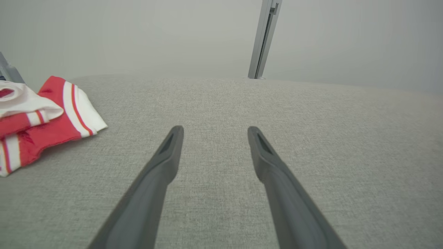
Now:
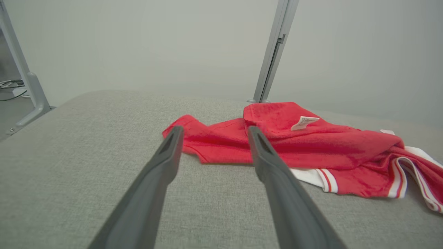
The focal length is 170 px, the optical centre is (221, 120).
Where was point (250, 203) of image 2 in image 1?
[250, 180]
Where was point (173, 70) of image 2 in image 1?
[160, 51]
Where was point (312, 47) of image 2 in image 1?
[307, 16]
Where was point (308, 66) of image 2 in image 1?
[303, 37]
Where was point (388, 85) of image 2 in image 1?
[386, 55]
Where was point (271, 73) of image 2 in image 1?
[265, 48]
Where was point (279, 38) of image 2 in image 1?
[271, 8]
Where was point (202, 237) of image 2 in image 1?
[199, 220]
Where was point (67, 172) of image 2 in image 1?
[46, 162]
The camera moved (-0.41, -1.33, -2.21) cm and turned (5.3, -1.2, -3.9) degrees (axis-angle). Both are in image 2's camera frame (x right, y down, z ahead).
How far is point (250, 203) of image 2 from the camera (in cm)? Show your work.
Same point in image 1: (250, 180)
Lens distortion: small
With the camera's turn undone = (250, 180) rotated by (-5.3, 1.2, 3.9) degrees = (250, 201)
Disparity in y = 201 - 203 = -2 px, too small to triangulate
Depth by eye ≈ 18.6 cm
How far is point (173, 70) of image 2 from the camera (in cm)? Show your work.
Same point in image 1: (160, 51)
Lens distortion: small
With the camera's turn undone = (160, 51) rotated by (-5.3, 1.2, 3.9) degrees = (170, 65)
Disparity in y = 65 - 70 = -5 px, too small to triangulate
Depth by eye ≈ 65.6 cm
